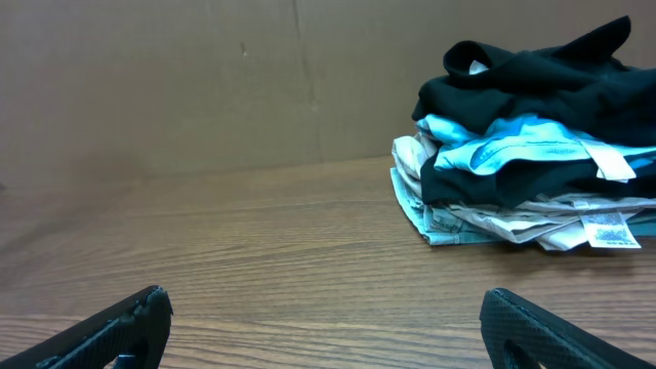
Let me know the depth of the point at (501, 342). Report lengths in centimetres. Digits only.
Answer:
8.4
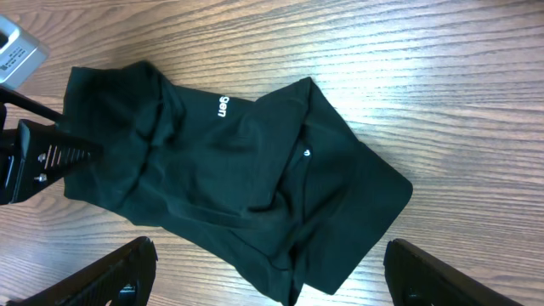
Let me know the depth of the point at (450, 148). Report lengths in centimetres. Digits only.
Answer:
27.2
